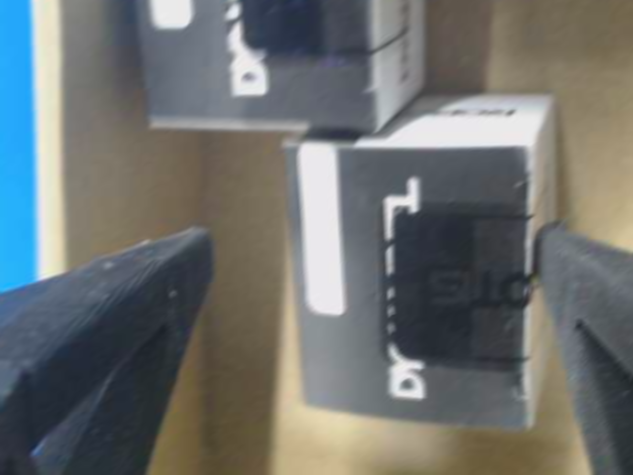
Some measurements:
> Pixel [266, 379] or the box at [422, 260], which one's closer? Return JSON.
{"value": "box at [422, 260]"}
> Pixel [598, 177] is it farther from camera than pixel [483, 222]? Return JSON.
{"value": true}
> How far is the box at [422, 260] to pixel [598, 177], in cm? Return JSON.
{"value_cm": 6.5}
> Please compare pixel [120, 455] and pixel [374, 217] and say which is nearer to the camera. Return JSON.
{"value": "pixel [120, 455]"}
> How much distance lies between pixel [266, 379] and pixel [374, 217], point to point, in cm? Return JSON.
{"value_cm": 9.6}
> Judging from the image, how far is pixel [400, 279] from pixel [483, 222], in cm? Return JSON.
{"value_cm": 2.1}
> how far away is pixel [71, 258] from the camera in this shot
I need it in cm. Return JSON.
{"value_cm": 17.3}
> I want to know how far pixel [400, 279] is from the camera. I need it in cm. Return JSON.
{"value_cm": 17.1}
